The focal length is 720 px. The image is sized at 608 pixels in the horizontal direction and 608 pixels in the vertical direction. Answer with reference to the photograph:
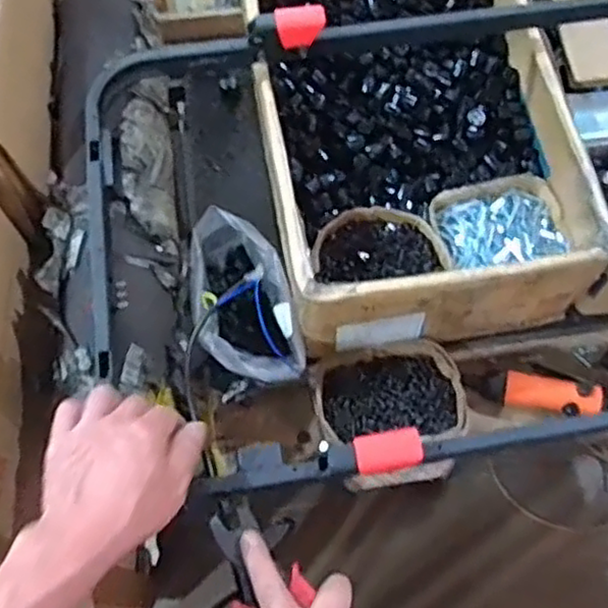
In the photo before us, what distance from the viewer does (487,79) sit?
944 mm

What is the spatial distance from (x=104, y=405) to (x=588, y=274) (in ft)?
1.74

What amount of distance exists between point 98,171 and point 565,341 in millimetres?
616

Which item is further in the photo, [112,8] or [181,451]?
[112,8]

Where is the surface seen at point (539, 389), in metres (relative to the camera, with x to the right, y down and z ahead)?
(0.288, 0.104, 0.873)

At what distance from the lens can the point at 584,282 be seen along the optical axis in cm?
80.7

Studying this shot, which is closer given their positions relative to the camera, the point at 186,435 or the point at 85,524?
the point at 85,524

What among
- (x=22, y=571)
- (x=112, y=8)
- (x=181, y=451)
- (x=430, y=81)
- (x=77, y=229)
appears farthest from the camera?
(x=430, y=81)

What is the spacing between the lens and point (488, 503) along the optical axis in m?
1.41

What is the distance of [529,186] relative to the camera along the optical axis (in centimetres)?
90.5

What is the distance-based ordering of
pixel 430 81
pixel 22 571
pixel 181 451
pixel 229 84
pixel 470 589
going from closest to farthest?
pixel 22 571 → pixel 181 451 → pixel 430 81 → pixel 229 84 → pixel 470 589

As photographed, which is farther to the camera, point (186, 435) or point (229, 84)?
point (229, 84)

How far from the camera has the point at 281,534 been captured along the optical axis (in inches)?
56.98

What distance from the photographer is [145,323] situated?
737 mm

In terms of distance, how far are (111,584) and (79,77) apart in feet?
2.92

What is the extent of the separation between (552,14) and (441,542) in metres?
0.99

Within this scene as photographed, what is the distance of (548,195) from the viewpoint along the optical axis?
0.89 m

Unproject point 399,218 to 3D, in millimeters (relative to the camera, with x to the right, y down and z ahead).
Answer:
(119, -106, 883)

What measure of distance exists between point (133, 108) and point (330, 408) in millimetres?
405

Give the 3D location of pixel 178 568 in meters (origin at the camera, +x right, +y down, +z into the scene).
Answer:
(-0.227, 0.481, 1.326)

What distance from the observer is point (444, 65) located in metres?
0.96

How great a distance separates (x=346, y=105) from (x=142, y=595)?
932 mm

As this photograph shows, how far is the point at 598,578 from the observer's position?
1410mm
